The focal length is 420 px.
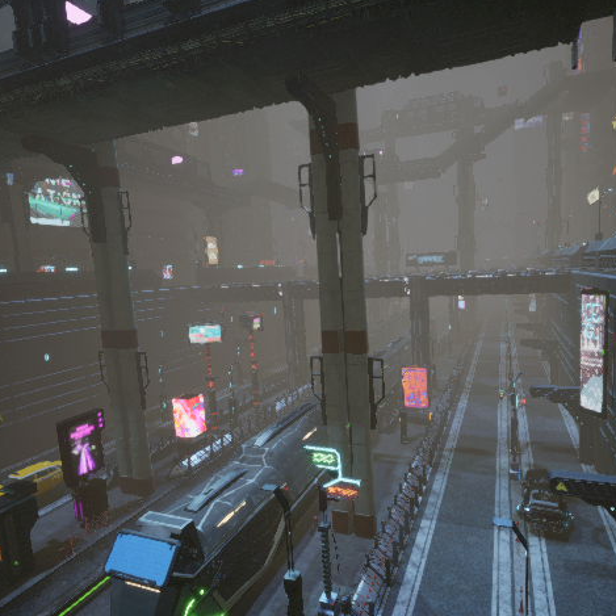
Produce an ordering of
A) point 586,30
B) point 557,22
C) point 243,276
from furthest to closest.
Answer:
point 586,30 → point 243,276 → point 557,22

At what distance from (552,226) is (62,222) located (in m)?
77.4

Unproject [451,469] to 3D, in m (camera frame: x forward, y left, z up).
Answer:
(25.70, -9.26, -10.37)

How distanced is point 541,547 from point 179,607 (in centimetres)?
1538

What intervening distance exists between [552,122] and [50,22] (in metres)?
82.4

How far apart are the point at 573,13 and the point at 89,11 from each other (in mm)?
19460

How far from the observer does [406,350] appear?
4657cm

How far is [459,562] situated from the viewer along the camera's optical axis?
1745 cm

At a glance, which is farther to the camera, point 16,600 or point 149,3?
point 16,600

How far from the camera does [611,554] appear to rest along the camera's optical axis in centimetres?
1679

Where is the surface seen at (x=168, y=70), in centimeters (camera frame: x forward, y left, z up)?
(1558, 474, 827)

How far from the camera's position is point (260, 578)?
19423 mm

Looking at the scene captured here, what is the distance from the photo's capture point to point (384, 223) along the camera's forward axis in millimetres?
79005

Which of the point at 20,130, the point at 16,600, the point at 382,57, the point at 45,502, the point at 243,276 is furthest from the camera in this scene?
the point at 243,276

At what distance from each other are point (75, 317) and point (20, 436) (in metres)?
10.0

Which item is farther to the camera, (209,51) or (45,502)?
(45,502)

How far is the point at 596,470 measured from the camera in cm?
2374

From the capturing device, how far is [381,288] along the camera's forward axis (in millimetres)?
39560

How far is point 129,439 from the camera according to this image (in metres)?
25.9

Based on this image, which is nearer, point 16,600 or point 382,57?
point 382,57

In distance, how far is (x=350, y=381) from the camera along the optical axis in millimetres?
19373

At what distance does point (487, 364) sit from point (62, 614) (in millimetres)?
47713

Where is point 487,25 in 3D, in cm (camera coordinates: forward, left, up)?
(1273, -560, 865)
